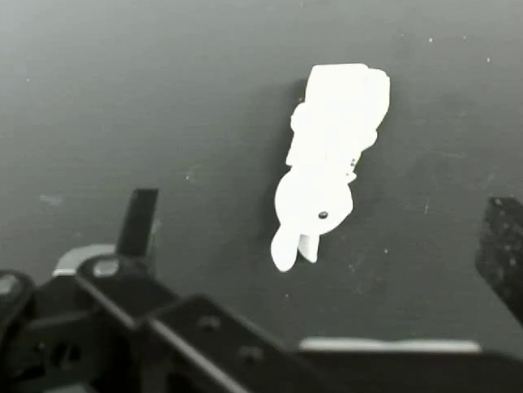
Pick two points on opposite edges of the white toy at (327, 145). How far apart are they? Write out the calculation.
Physical span ≈ 10.2 cm
Edge pixels: (283, 270), (357, 64)
Span in pixels = sqrt((357 - 283)^2 + (270 - 64)^2) = 219 px
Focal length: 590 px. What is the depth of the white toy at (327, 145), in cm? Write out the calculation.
Distance from the camera = focal length * physical span / span in pixels = 590 * 10.2 / 219 = 27.5 cm
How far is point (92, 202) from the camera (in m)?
0.293
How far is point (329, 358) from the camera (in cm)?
9.6
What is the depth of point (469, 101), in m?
0.286
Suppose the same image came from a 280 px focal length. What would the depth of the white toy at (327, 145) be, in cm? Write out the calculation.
Distance from the camera = focal length * physical span / span in pixels = 280 * 10.2 / 219 = 13.0 cm
